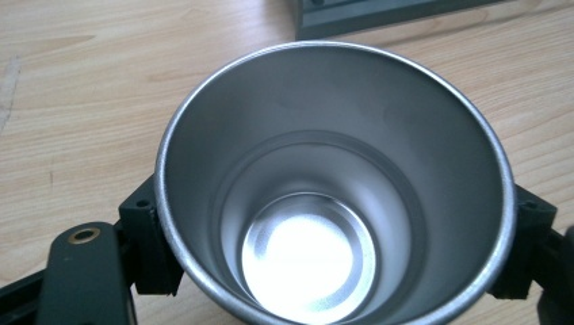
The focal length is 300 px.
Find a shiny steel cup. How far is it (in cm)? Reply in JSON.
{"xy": [313, 236], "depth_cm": 11.9}
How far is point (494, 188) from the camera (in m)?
0.069
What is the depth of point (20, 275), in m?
0.137
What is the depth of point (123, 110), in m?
0.182
